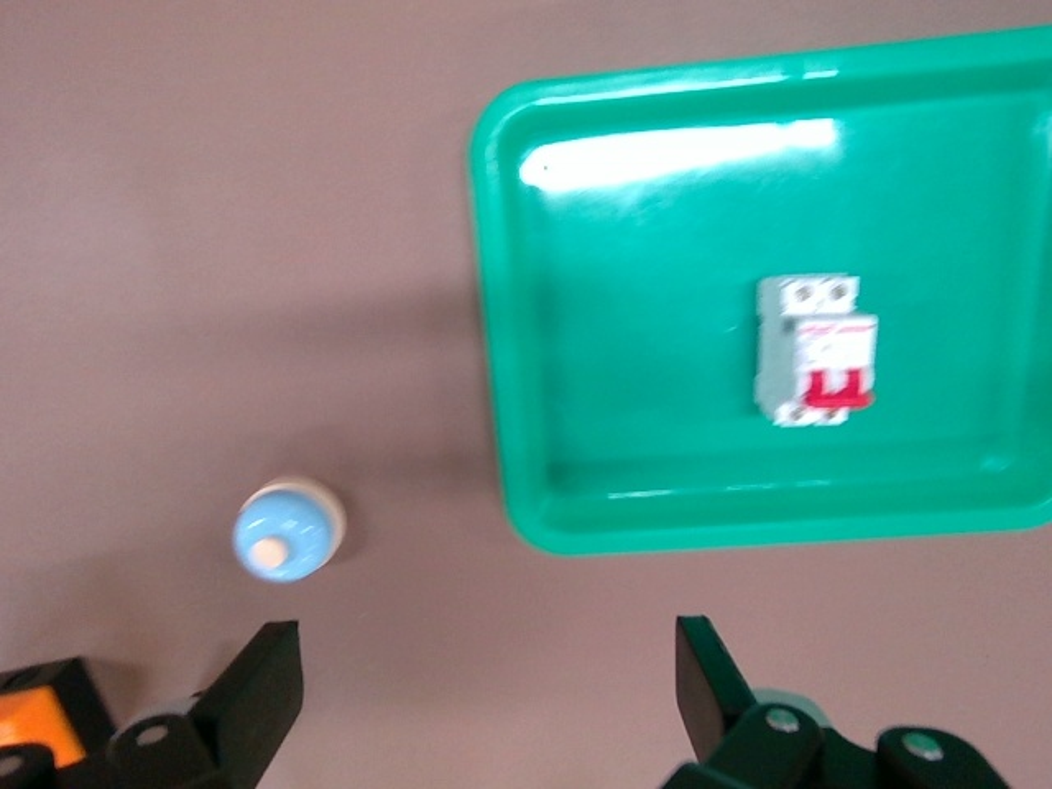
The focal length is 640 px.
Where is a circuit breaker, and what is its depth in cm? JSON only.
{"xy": [816, 377], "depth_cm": 30.9}
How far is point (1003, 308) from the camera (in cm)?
36.1
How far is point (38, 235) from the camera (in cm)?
37.5
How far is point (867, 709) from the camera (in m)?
0.440
